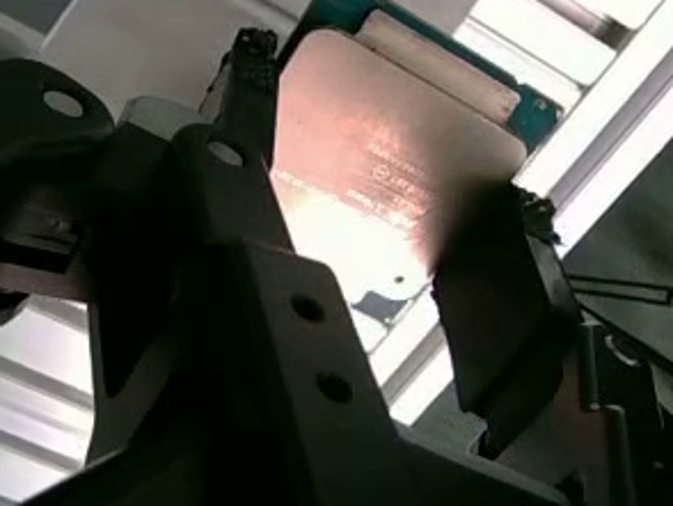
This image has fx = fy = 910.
Measured in 3D, the distance from pixel (642, 500) to the cpu @ (383, 172) is three inches.
Between pixel (614, 227) and pixel (383, 243), the distance is fifty inches.
Between pixel (127, 394) and pixel (525, 218), the distance is three inches.
Seen from the camera, the cpu @ (383, 172) lies at a depth of six inches.
In camera coordinates, pixel (449, 269) has a depth of six inches.
From the look of it, pixel (642, 500) is three inches from the camera.
With pixel (127, 394) set to zero depth, pixel (614, 227) sits at fifty inches.
Between pixel (404, 44) and pixel (383, 243), the object deeper in the scene is pixel (383, 243).
